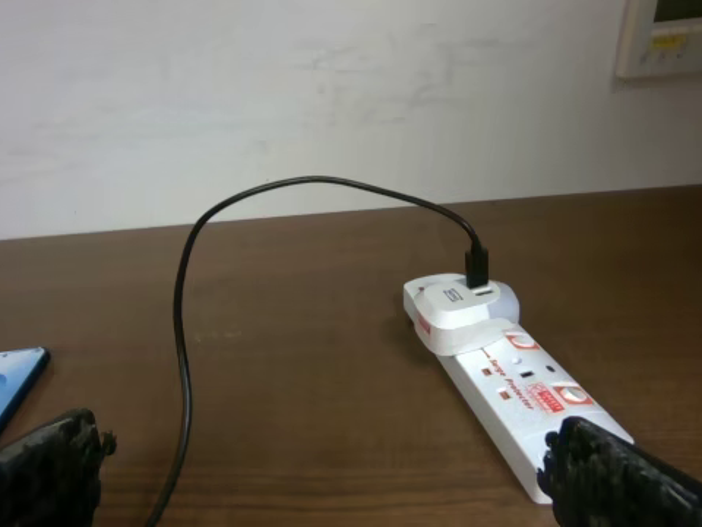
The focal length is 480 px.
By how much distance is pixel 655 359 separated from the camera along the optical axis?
0.34m

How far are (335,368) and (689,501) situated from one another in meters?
0.31

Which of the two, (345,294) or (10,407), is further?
(345,294)

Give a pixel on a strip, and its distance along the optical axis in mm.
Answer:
[522, 393], 292 mm

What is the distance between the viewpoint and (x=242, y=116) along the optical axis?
0.56 metres

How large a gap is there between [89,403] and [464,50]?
50.2cm

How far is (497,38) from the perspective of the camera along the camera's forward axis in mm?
524

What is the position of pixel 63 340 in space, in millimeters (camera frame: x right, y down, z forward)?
(-261, 70, 419)

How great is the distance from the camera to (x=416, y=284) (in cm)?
40.9

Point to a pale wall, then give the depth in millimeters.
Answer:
(307, 88), 544 millimeters

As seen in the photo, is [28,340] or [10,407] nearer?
[10,407]

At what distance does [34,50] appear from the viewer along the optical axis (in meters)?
0.51

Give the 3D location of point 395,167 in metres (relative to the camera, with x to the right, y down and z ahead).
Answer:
(0.055, -0.119, 0.596)

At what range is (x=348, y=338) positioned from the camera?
38.9 centimetres

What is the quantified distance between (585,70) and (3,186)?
0.73 m

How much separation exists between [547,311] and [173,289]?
35.5 centimetres

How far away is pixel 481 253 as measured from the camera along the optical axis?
0.32 meters

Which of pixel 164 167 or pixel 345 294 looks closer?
pixel 345 294

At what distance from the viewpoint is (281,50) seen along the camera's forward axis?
20.58 inches
